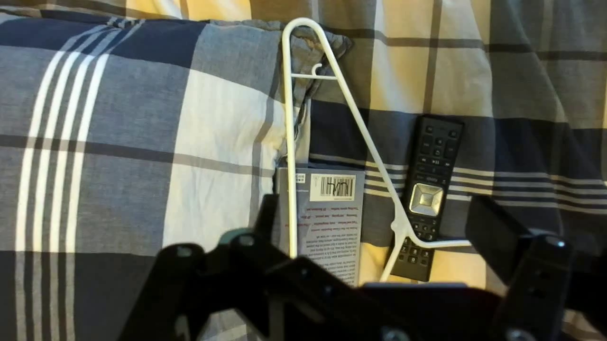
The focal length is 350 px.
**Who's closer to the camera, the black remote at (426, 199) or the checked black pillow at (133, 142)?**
the checked black pillow

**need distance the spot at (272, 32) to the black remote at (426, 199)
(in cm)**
around 24.2 cm

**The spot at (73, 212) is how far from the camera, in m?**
around 0.247 m

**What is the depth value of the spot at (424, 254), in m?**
around 0.397 m

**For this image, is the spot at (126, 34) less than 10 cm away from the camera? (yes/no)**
no

